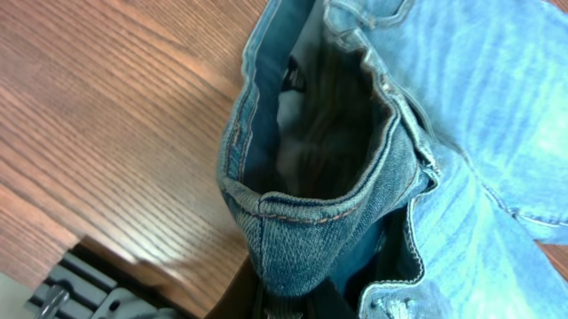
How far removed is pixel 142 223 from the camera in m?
0.270

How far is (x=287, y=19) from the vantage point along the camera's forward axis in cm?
27.1

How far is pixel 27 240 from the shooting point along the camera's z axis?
25.7 cm

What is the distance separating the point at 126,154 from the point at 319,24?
0.219m

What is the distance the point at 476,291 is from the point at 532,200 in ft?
0.403

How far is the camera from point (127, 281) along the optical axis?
0.826 feet

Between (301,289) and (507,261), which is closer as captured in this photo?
(301,289)

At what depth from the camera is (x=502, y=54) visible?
299 mm

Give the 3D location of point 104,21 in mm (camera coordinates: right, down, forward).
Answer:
(-159, -122, 251)

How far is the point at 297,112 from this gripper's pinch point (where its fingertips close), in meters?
0.199

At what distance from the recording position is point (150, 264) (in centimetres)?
27.4

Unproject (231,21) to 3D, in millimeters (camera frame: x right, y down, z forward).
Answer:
(-50, -128, 266)

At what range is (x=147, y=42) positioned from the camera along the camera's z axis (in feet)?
0.845

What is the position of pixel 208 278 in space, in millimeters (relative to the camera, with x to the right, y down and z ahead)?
(-76, 117, 283)

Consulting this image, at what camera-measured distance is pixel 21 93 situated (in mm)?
247

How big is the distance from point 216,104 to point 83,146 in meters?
0.125

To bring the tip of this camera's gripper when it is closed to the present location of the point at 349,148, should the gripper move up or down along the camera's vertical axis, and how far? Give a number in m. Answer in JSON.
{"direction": "up", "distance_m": 0.045}

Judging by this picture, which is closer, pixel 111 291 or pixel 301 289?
pixel 301 289

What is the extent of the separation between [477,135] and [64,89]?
1.326 ft

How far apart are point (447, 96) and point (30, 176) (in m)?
0.406

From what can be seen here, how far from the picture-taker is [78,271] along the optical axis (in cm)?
25.4

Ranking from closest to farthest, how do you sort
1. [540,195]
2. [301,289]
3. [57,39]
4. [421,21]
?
[301,289]
[57,39]
[421,21]
[540,195]

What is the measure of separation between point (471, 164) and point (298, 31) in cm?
22.9

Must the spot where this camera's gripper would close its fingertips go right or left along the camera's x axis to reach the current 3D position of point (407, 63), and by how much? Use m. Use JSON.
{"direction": "right", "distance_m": 0.126}

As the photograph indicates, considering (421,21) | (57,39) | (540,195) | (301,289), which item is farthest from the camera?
(540,195)

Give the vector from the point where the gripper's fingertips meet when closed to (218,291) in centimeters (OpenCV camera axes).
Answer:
(-6.5, 9.8, 19.1)

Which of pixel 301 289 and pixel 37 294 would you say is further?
pixel 37 294
